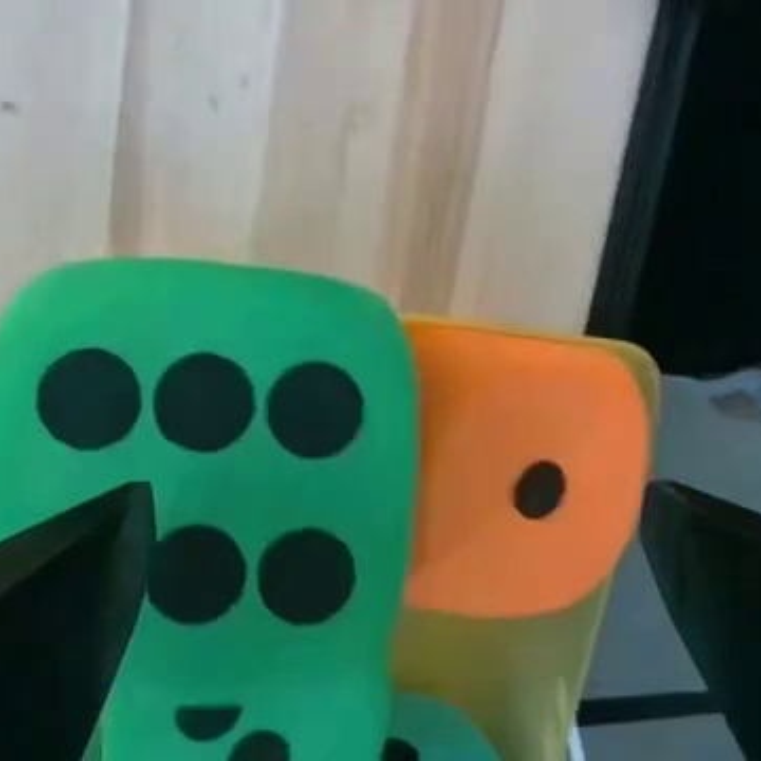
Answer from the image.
Question: How far are the fingers' ends from the green die located at <191, 497>? (in centimeters)
Answer: ~6 centimetres.

Question: where's the shallow yellow tray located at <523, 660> from the tool tip, lateral vertical and depth
(in centimeters)
Answer: Right: 6 centimetres, down: 13 centimetres and forward: 11 centimetres.

Question: Tell me the sideways offset of the orange-red die located at <527, 497> relative to the end effector. (in centimeters)
Answer: Right: 4 centimetres.

Question: Range to the orange-red die located at <527, 497>? (in centimeters)
Answer: ~19 centimetres.

